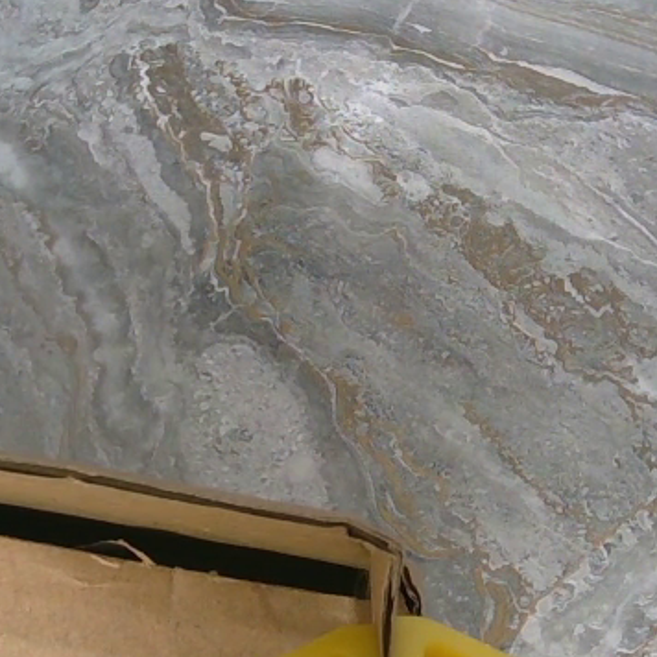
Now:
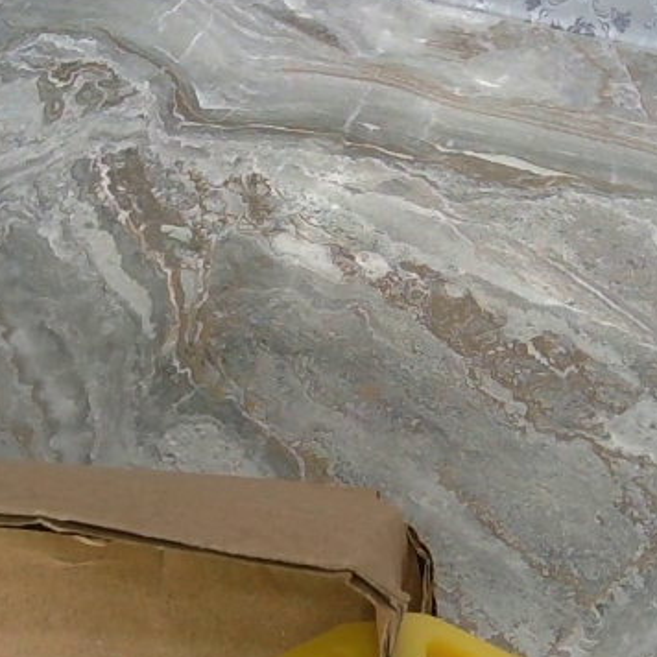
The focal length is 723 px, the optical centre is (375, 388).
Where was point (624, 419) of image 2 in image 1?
[654, 364]
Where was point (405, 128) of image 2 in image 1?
[457, 32]
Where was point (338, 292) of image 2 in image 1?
[377, 214]
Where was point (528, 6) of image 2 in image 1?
out of view
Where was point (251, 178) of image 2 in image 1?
[294, 83]
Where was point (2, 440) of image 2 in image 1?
[49, 350]
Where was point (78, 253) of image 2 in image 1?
[118, 160]
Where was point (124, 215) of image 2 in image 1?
[163, 119]
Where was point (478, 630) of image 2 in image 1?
[490, 559]
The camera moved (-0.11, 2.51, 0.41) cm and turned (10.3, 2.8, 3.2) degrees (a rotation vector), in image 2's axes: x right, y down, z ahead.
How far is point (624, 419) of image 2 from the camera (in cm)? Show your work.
Same point in image 1: (654, 364)
Lens distortion: small
Corrected for the turn = (654, 364) rotated by (-10.3, -2.8, -3.2) degrees = (618, 479)
Shift in y = 479 - 419 = 60 px
Pixels from centre = 479 - 388 = 91 px
Depth = (focal length * move down - pixels from centre * move ahead) / shift = (723 * 2.51 - 91 * 0.41) / 60 = (1814.73 - 37.31) / 60 = 1777.42 / 60 = 29.6 cm
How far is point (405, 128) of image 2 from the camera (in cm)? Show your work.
Same point in image 1: (457, 32)
Lens distortion: small
Corrected for the turn = (457, 32) rotated by (-10.3, -2.8, -3.2) degrees = (402, 180)
Shift in y = 180 - 128 = 52 px
Pixels from centre = 180 - 388 = -208 px
Depth = (focal length * move down - pixels from centre * move ahead) / shift = (723 * 2.51 - (-208) * 0.41) / 52 = (1814.73 - (-85.28)) / 52 = 1900.01 / 52 = 36.5 cm
